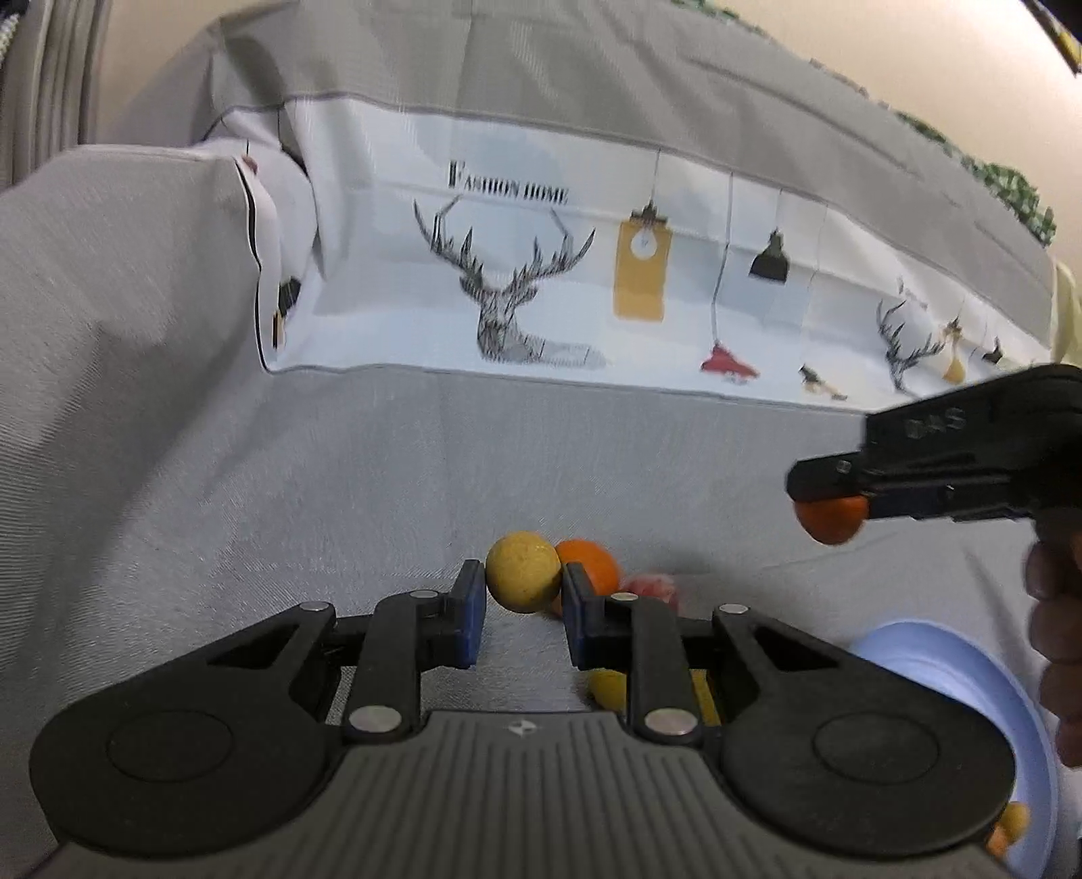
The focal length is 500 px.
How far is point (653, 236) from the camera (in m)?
0.505
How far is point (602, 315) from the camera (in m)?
0.518
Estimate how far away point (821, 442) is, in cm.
43.0
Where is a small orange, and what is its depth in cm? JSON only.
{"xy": [836, 520], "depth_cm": 18.7}
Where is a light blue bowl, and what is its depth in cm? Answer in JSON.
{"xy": [922, 651], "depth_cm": 21.0}
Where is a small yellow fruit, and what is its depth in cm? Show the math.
Location: (524, 562)
Edges: (523, 531), (523, 612)
Size in the image = 612 - 531 = 81 px
Physical size ≈ 2.4 cm
Depth = focal length * physical size / size in the image = 500 * 2.4 / 81 = 14.8 cm
